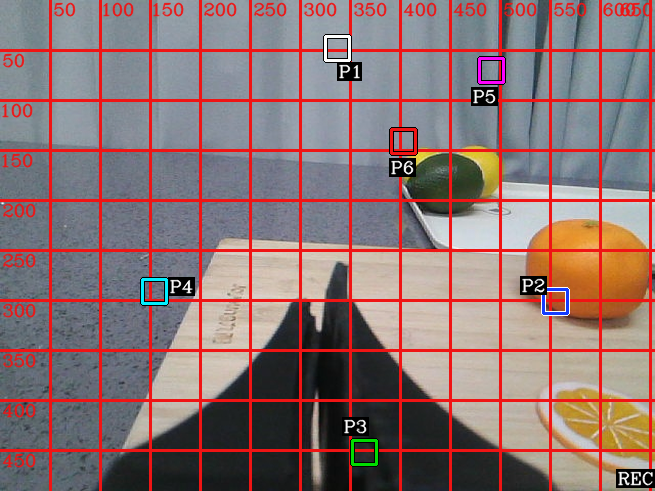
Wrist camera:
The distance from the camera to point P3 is 67 mm.
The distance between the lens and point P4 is 353 mm.
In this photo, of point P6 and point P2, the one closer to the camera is point P2.
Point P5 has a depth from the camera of 733 mm.
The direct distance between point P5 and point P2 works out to 502 mm.
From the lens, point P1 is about 729 mm away.
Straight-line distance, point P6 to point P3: 744 mm.
